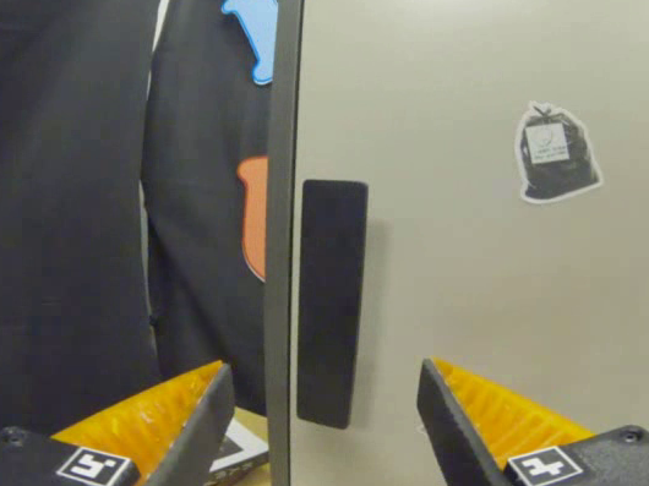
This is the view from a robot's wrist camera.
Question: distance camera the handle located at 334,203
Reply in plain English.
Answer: Maybe 165 millimetres.

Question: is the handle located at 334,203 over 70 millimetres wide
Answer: no

